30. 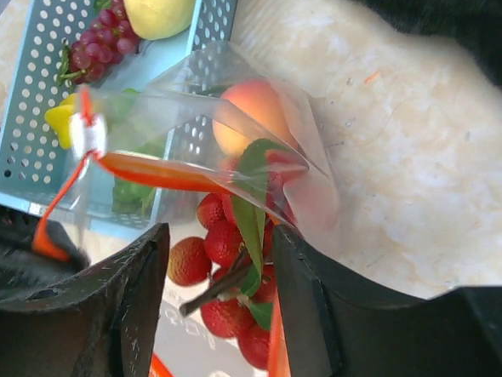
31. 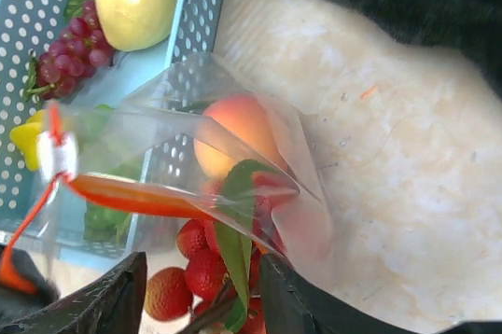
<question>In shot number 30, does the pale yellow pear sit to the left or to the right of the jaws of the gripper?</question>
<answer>left</answer>
